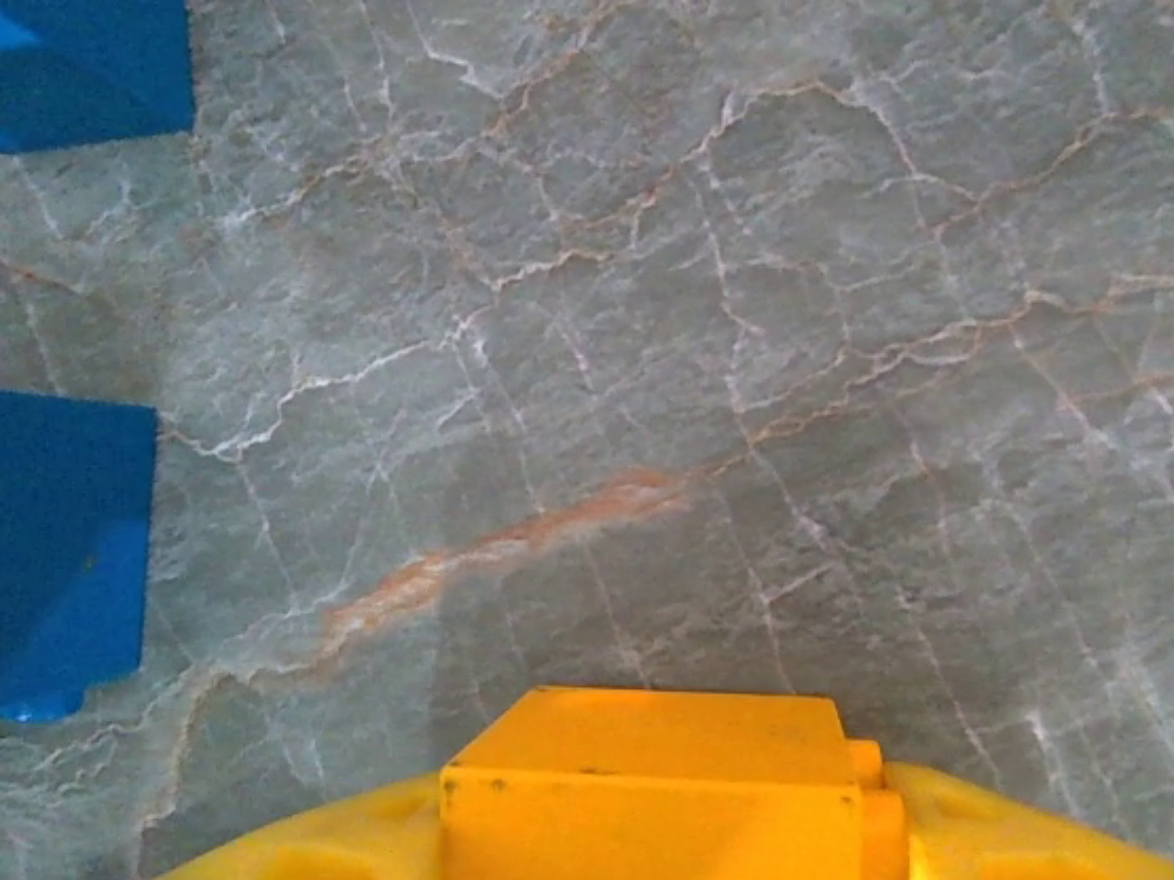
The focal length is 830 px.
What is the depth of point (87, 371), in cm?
11.9
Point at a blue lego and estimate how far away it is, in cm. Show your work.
Position in the image: (77, 460)
Edges: (78, 400), (78, 707)
Size in pixels = 707 - 400 = 307 px
Real size: about 4.2 cm
Depth = focal length * real size / size in pixels = 830 * 4.2 / 307 = 11.4 cm
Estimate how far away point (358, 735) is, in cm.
11.4
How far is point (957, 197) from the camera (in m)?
0.100
